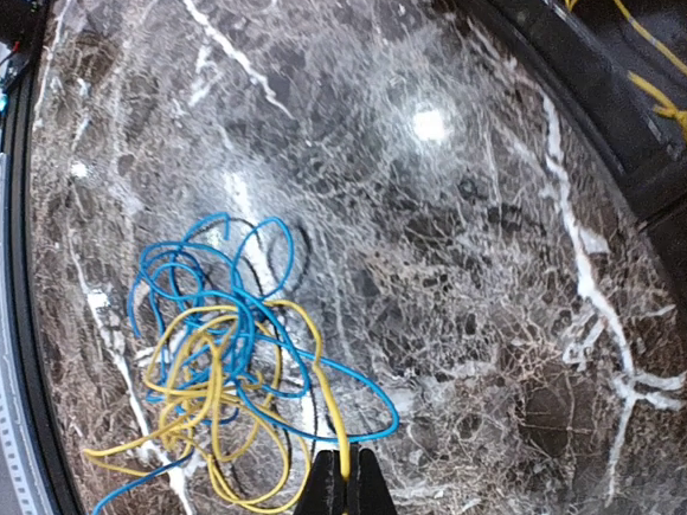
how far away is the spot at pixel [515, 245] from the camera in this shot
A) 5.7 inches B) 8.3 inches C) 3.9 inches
A) 5.7 inches
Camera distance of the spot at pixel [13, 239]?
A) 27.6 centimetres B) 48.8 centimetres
A) 27.6 centimetres
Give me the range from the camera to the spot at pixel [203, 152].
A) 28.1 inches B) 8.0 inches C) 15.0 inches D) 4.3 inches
B) 8.0 inches
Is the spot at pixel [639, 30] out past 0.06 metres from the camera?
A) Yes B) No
A) Yes
